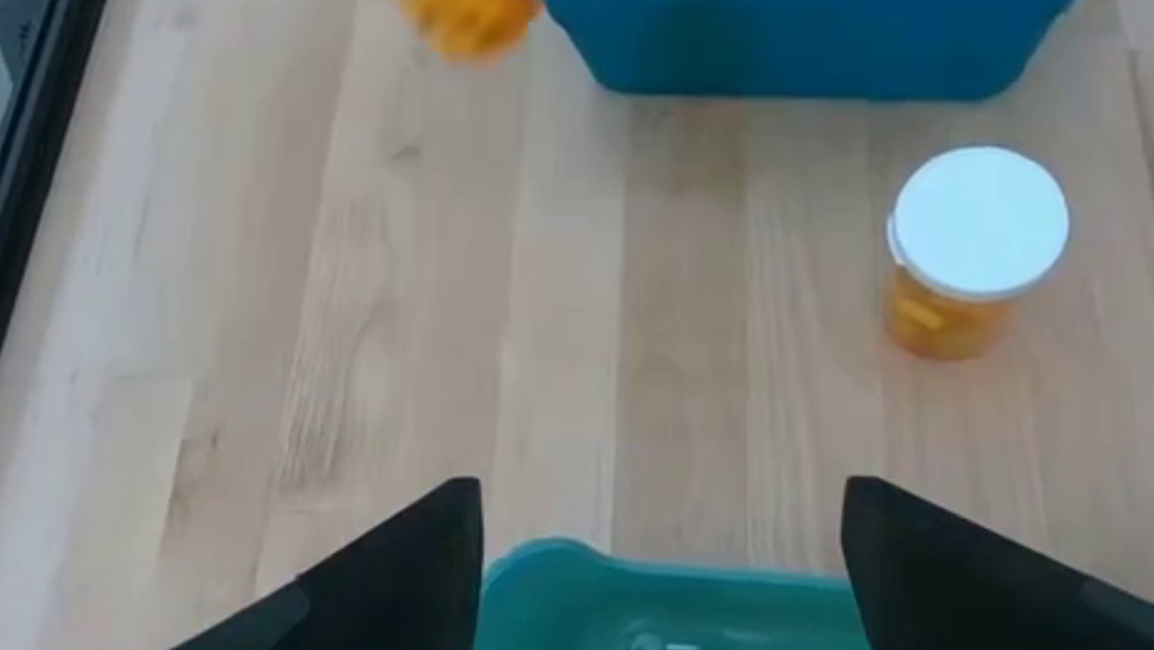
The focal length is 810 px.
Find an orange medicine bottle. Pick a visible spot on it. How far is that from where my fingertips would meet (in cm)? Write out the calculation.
Where the fingertips would meet: pixel (669, 517), depth ≈ 11.0 cm
Orange medicine bottle: pixel (976, 224), depth ≈ 21.9 cm
Ahead = object depth − fingertip depth = 21.9 − 11.0 = 10.9 cm
Right of the fingertips ≈ 9.4 cm
Down from the fingertips ≈ -6.1 cm
Straight-line distance = √(ahead² + right² + down²) = √(10.9² + 9.4² + (-6.1)²) = 15.6 cm
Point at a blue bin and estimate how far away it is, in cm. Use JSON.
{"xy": [889, 11], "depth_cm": 25.7}
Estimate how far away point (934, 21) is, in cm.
25.8
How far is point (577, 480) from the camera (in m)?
0.291
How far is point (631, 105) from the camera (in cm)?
33.6
